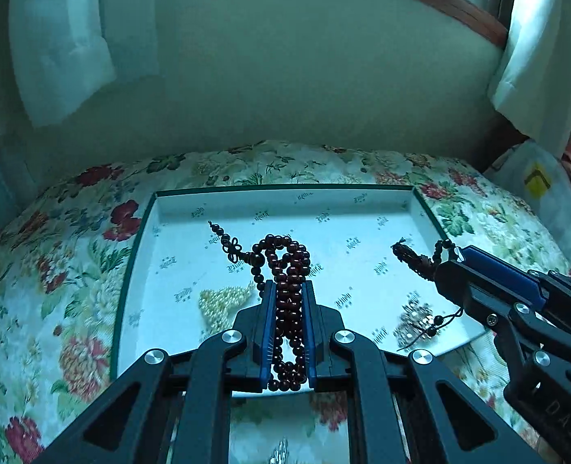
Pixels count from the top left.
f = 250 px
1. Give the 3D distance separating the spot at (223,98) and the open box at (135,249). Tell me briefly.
roughly 33.1 cm
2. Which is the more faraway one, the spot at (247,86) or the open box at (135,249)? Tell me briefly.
the spot at (247,86)
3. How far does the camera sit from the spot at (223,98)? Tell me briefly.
Estimated at 40.8 cm.
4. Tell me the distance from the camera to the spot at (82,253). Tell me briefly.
Close to 23.4 cm.
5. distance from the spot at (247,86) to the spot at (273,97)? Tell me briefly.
Roughly 5.3 cm in a straight line.
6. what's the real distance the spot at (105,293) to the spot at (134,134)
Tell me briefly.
Approximately 33.2 cm.
